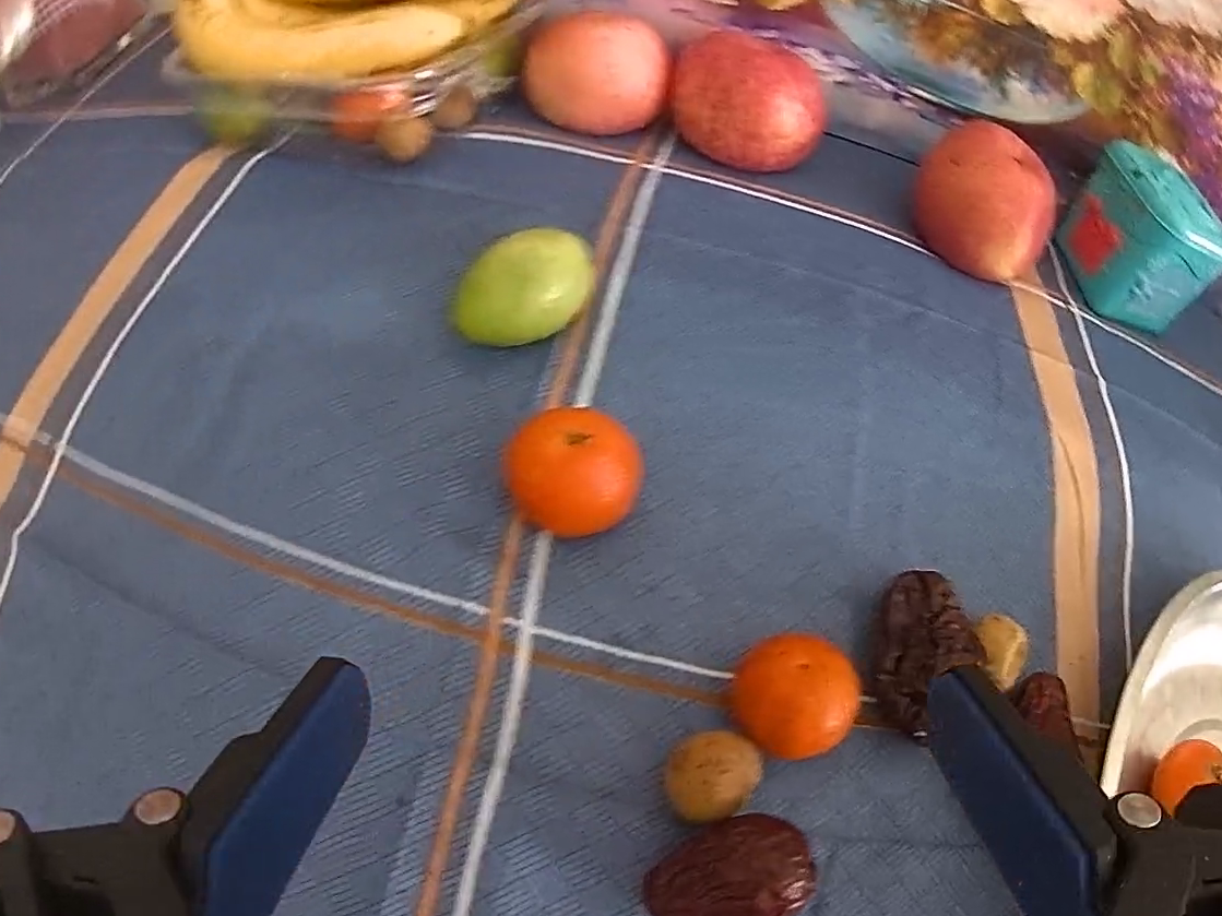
Question: Measure the width of the green fruit from the image. [cm] Round it. Answer in a sentence.
Answer: A gripper closing on the green fruit needs an opening of about 5 centimetres.

Question: checking depth order, the green fruit or the teal tin nearer the camera? Answer in a sentence.
Answer: Checking the green fruit against the teal tin, the one with less depth is the green fruit.

